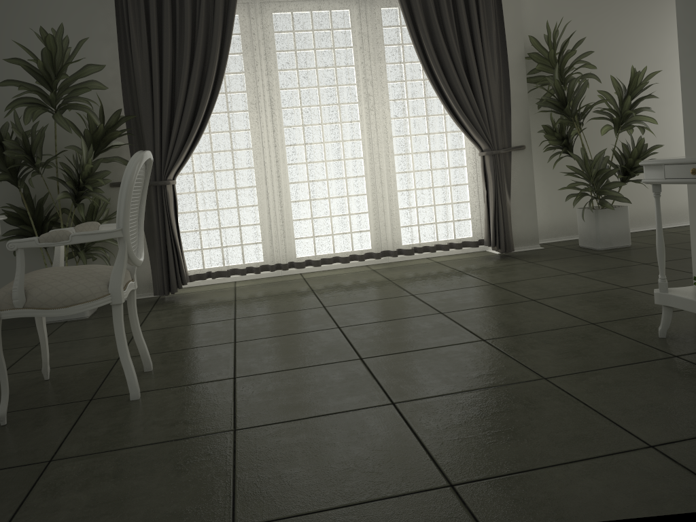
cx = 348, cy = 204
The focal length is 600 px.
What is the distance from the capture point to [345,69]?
513cm

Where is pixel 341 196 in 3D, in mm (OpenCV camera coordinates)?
(-55, -64, 5140)

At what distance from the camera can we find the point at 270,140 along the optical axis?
5.08m

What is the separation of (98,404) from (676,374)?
7.59 feet

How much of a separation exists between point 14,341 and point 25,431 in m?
1.76

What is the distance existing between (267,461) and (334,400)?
491 mm

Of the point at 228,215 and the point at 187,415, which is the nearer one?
the point at 187,415

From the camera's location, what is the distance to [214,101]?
4.79 metres

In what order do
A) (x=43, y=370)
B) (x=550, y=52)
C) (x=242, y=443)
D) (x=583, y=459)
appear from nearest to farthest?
(x=583, y=459)
(x=242, y=443)
(x=43, y=370)
(x=550, y=52)

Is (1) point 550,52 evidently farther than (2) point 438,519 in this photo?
Yes

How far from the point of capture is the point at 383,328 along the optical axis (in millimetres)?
3311

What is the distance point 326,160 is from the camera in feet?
17.0

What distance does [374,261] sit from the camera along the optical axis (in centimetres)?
558

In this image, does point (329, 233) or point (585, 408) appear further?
point (329, 233)

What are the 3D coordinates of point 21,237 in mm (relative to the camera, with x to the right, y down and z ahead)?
(-2416, 246, 4438)

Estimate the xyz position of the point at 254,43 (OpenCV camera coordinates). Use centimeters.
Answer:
(-78, -134, 499)

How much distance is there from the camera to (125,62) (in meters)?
4.74

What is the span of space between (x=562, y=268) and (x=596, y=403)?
261 cm

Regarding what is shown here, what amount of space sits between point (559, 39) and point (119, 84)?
12.8 feet

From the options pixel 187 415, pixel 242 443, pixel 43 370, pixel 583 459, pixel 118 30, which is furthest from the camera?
pixel 118 30

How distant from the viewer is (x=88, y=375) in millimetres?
2956

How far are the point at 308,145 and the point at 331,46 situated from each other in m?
0.86

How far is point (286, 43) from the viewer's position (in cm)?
504
